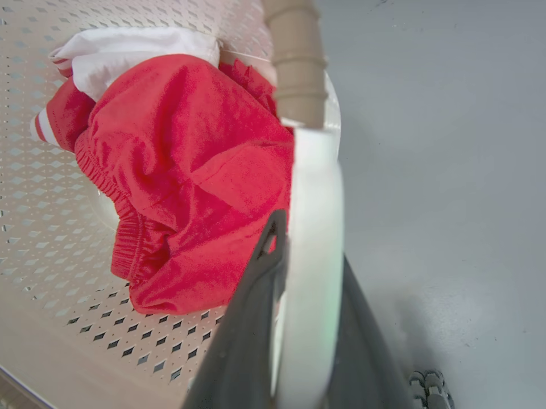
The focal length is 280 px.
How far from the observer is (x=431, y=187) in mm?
375

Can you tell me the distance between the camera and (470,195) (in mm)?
358

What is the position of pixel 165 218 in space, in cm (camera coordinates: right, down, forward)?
(-8.1, 1.1, 21.7)

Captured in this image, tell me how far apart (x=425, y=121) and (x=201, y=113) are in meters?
0.31

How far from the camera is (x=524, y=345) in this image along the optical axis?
35.1 cm

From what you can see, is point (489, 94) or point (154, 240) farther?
point (489, 94)

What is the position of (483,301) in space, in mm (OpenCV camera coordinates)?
(290, 135, 366)

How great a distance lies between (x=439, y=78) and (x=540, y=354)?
1.311ft

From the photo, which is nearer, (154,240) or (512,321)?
(154,240)

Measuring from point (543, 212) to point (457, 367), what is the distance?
9.71 inches

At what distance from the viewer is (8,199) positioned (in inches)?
9.99

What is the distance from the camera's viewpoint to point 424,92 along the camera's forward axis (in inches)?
14.34

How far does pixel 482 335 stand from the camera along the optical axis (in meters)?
0.37

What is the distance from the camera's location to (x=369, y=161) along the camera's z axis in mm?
402

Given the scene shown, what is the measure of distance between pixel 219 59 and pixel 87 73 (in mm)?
114

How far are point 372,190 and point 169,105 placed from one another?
299 mm

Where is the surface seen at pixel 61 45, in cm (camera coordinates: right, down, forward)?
(-18.8, -14.1, 25.3)

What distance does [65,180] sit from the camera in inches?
11.24

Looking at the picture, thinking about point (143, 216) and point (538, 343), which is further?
point (538, 343)

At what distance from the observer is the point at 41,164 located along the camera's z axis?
27.3 centimetres

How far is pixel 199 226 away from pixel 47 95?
0.653 ft
